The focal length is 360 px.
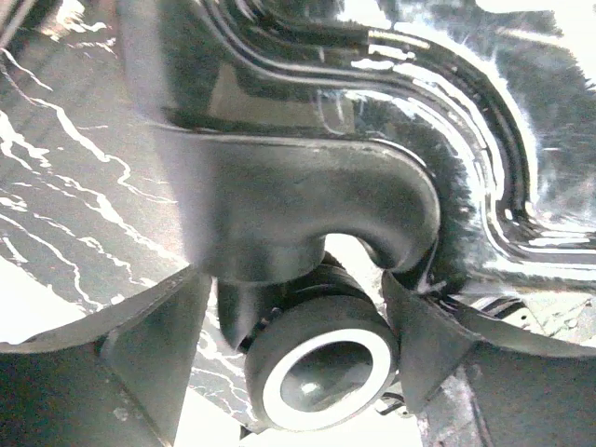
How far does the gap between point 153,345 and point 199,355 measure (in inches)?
13.05

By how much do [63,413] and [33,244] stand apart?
33.7 cm

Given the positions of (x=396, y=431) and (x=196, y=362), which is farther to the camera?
(x=396, y=431)

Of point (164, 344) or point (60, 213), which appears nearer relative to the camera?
point (164, 344)

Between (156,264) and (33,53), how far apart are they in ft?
0.63

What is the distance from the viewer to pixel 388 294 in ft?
0.46

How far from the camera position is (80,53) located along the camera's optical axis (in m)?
0.27

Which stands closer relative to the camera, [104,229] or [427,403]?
[427,403]

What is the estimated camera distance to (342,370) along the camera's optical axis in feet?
0.37

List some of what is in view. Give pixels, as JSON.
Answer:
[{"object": "white ring", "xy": [321, 377]}]

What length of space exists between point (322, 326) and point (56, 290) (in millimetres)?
349

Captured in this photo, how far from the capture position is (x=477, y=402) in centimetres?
7.1

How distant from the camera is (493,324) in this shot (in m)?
0.09

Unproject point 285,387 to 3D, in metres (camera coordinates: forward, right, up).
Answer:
(0.111, -0.004, -0.049)

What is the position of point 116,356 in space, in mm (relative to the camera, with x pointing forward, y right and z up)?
(76, -39, -27)

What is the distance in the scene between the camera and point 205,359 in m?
0.40

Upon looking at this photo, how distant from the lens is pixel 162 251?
13.47 inches

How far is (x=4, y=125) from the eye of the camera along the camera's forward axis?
0.933 feet
